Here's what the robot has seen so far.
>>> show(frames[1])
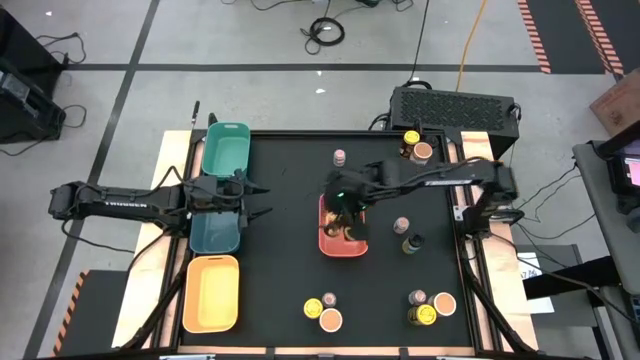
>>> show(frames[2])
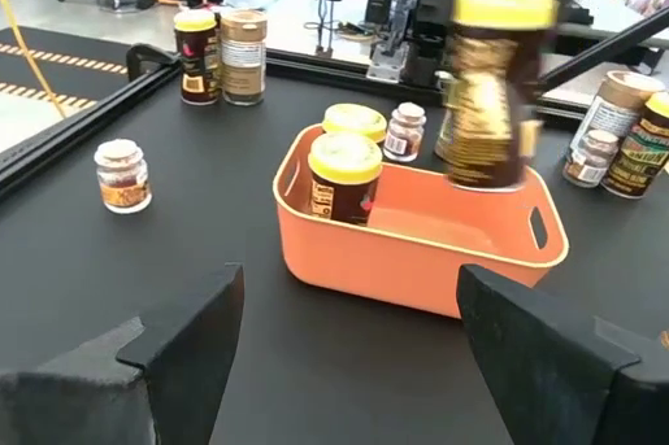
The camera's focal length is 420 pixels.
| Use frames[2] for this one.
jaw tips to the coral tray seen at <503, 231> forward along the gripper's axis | 25 cm |
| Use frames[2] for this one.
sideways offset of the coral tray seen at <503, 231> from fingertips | right by 16 cm |
